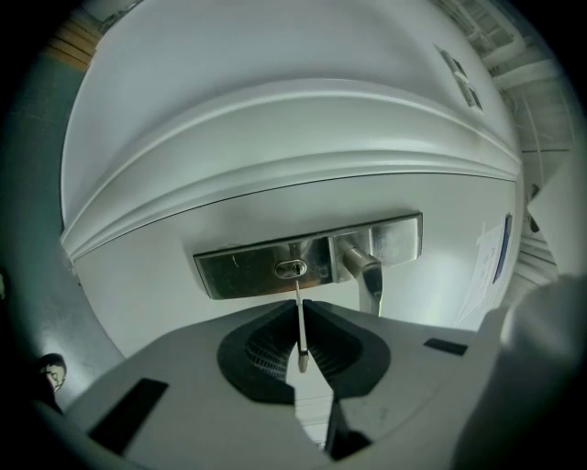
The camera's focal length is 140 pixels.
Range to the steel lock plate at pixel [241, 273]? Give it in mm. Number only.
158
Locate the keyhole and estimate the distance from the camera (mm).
[291, 269], 160 mm
